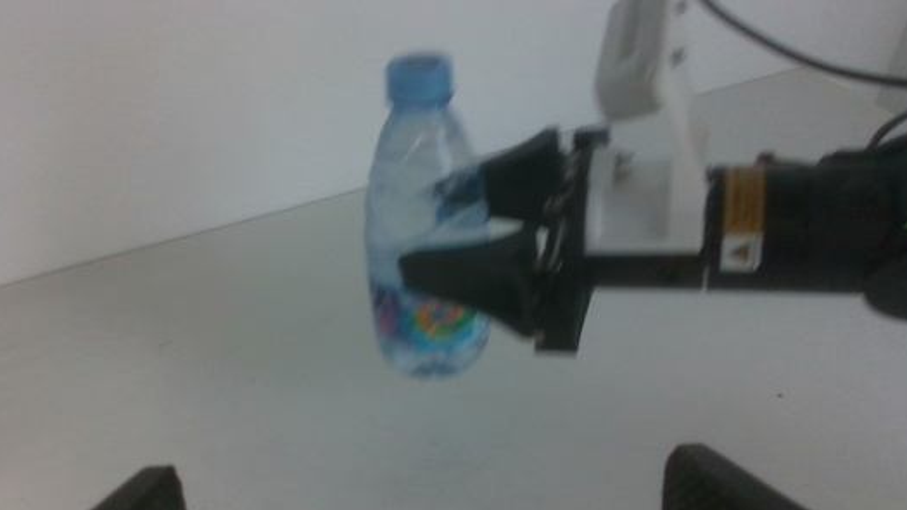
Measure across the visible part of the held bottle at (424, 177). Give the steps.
Physical size ≈ 17.1 cm
Opposite edges: (423, 52), (428, 375)
Apparent size = √((428 − 423)² + (375 − 52)²) = 323 px
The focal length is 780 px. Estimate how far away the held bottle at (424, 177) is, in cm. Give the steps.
Depth = focal length × physical size ÷ apparent size = 780 × 17.1 ÷ 323 = 41.3 cm
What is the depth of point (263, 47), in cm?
58.5
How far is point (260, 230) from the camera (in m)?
0.67
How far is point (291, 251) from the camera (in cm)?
64.9
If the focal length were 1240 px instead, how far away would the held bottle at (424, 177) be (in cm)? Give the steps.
Depth = focal length × physical size ÷ apparent size = 1240 × 17.1 ÷ 323 = 65.6 cm
